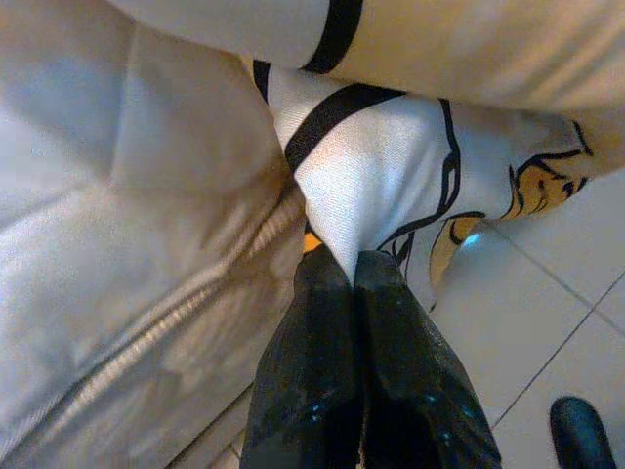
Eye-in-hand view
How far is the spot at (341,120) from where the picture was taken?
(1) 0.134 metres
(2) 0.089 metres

2

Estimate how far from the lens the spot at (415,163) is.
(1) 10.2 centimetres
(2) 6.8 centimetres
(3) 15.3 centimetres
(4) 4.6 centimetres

1

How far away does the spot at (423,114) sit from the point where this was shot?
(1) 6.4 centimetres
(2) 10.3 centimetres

2

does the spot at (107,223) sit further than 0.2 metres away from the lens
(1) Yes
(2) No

2

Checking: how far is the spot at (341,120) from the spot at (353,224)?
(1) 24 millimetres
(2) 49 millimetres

1

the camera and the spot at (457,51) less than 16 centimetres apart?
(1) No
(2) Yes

2

